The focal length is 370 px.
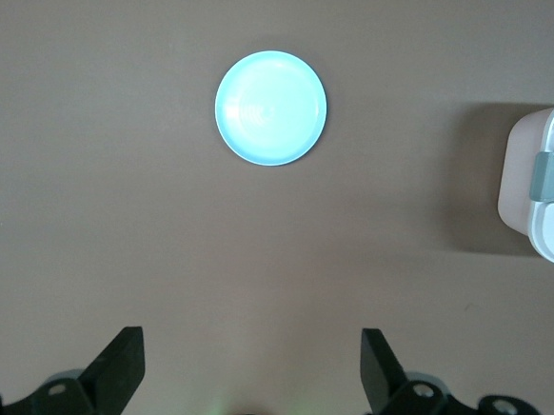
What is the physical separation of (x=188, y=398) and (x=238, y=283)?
26.7 centimetres

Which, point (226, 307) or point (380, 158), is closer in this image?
point (380, 158)

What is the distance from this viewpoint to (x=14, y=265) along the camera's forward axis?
701 millimetres

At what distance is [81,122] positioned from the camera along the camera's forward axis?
0.650m

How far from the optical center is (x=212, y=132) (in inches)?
25.26

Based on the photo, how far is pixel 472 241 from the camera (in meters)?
0.649

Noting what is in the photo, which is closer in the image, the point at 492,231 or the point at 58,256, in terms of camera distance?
the point at 492,231

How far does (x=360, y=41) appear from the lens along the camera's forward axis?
60.5 centimetres

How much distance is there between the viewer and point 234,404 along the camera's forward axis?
0.727m

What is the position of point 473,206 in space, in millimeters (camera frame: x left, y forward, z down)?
(-341, 639, -3)

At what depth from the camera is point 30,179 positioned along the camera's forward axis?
67.2 centimetres

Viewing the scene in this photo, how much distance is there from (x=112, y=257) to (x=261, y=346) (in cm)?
32.8

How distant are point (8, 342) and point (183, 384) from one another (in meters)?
0.363

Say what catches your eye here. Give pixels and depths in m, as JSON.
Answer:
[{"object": "blue plate", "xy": [270, 108], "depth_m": 0.625}, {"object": "white box", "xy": [550, 206], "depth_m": 0.481}]

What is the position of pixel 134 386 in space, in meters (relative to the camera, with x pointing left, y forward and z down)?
(0.055, 0.140, 0.069)

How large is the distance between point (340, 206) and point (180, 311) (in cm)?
36.1

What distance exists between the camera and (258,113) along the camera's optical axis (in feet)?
2.057
